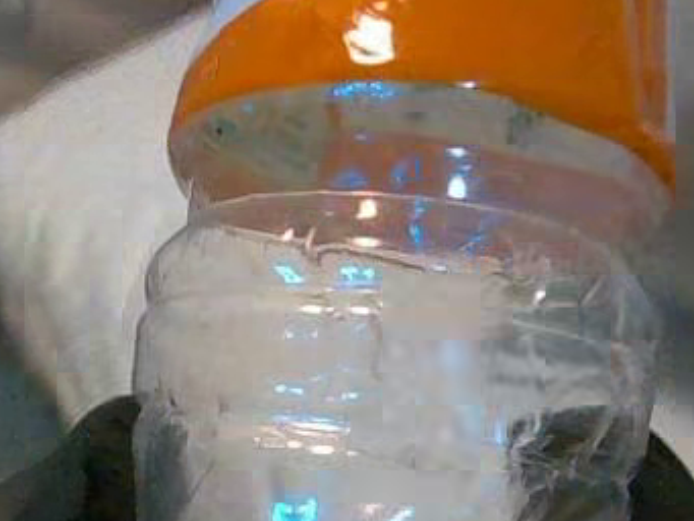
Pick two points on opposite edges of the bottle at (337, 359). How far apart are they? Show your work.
Physical size ~ 4.7 cm
Endpoints: (138, 340), (652, 390)
Apparent size = sqrt((652 - 138)**2 + (390 - 340)**2) = 516 px
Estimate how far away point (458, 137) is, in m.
0.068
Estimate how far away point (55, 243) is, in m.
0.507
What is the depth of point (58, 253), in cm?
50.0
